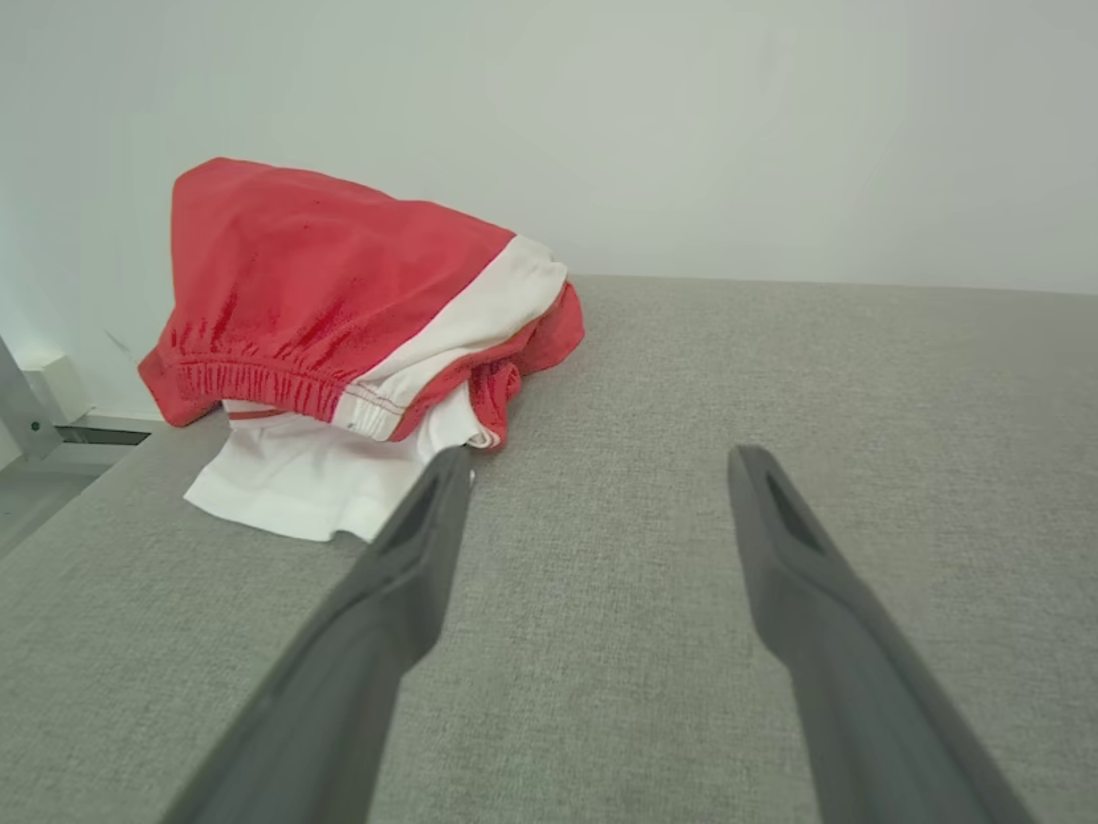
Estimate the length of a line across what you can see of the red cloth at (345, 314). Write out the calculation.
Actual size ≈ 19.5 cm
Edge pixels: (175, 288), (572, 349)
Size in the image = √((572 − 175)² + (349 − 288)²) = 402 px
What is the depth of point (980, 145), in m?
0.55
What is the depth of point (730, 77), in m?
0.56
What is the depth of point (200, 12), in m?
0.60
